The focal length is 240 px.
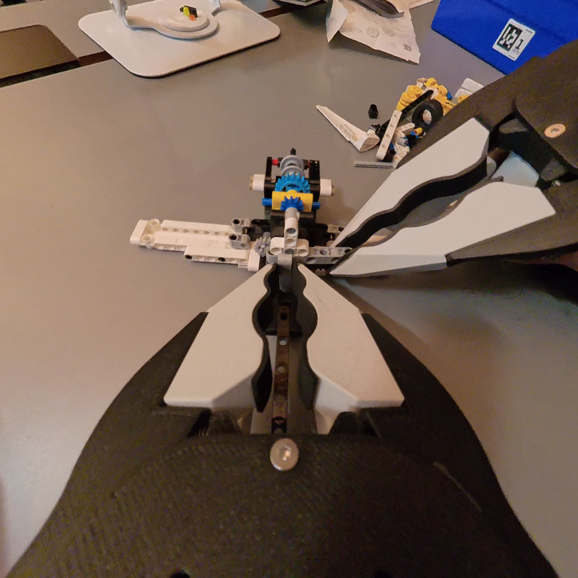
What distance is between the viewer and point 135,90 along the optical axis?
267mm

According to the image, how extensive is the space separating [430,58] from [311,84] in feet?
0.689

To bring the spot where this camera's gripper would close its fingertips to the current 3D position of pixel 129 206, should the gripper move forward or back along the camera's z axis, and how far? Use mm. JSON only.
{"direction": "forward", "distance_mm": 49}

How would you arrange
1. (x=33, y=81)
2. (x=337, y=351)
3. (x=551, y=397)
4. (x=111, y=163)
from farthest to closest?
(x=33, y=81) → (x=111, y=163) → (x=551, y=397) → (x=337, y=351)

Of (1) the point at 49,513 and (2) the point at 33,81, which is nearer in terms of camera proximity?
(1) the point at 49,513

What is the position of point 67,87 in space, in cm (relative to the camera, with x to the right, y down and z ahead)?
(-23.6, -21.5, 25.9)

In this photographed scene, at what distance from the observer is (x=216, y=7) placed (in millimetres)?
350

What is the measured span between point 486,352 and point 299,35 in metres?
0.473

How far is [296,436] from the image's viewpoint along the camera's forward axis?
53 millimetres

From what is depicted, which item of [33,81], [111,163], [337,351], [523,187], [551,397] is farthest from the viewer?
[33,81]

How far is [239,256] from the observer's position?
17.9 centimetres

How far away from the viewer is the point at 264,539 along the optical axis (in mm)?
40

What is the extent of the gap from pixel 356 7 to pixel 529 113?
414 mm

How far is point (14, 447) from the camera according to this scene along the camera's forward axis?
129 mm

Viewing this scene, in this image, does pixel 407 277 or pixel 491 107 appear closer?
pixel 491 107

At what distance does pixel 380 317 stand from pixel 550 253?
0.096m

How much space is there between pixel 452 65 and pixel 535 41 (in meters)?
0.092

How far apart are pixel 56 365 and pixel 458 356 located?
264 mm

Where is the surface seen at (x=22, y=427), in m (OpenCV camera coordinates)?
(-0.146, 0.076, 0.133)

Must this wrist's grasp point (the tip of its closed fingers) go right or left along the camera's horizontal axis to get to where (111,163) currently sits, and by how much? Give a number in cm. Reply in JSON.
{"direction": "left", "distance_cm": 16.1}

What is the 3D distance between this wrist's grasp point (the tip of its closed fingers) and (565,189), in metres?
0.127

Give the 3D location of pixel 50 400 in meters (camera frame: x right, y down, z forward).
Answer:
(-0.137, 0.064, 0.140)

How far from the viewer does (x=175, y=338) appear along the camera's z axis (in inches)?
3.25

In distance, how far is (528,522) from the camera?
0.135 m

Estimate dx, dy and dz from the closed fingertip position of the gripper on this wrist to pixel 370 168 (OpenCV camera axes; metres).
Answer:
(0.083, -0.108, 0.095)

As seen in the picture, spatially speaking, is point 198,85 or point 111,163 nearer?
point 111,163

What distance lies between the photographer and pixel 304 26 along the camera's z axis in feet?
1.208
